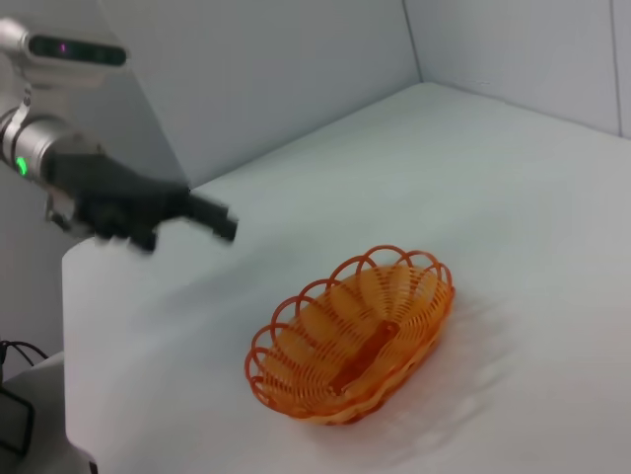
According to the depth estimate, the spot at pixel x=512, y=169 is 67 centimeters from the camera.
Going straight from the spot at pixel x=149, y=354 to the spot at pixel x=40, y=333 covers 85 centimeters.
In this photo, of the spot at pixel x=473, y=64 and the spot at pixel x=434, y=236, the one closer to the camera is the spot at pixel x=434, y=236.
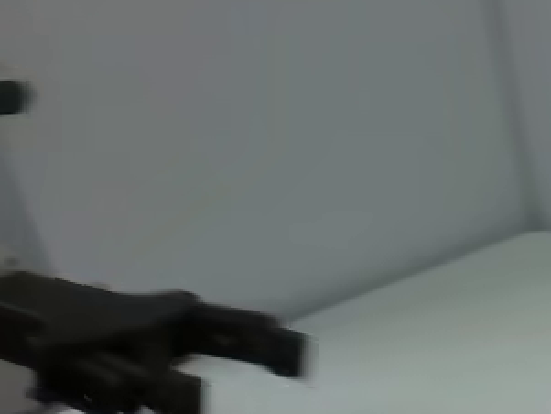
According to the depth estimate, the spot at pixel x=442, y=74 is 98 centimeters from the camera.
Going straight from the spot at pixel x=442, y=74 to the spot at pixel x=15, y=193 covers 38 centimeters.
